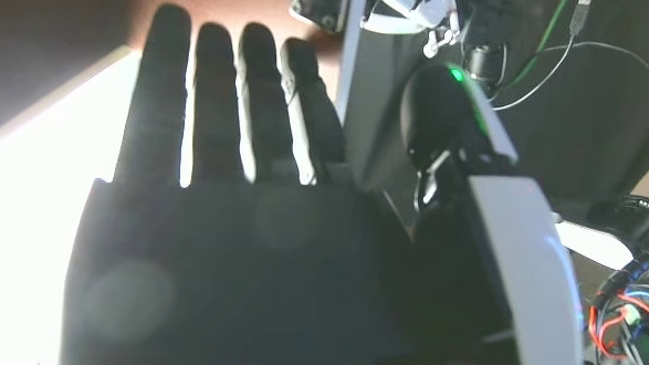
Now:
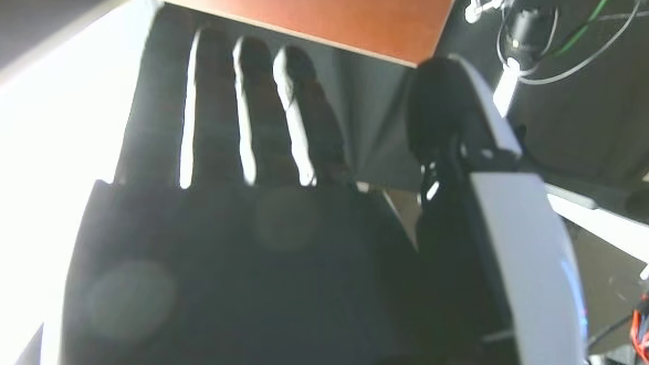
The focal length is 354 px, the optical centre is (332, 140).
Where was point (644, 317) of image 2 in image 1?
[599, 312]
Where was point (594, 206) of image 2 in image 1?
[559, 219]
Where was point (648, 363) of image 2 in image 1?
[608, 355]
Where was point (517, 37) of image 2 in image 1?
[475, 69]
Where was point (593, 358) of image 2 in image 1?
hidden
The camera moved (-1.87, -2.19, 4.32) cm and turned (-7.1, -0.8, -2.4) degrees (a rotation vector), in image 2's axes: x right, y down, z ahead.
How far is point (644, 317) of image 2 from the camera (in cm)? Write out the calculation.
Same point in image 1: (599, 312)
Lens distortion: too large to triangulate
Depth ≈ 27.6 cm
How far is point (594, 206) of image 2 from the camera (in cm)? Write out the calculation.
Same point in image 1: (559, 219)
Lens distortion: too large to triangulate
Depth ≈ 43.6 cm
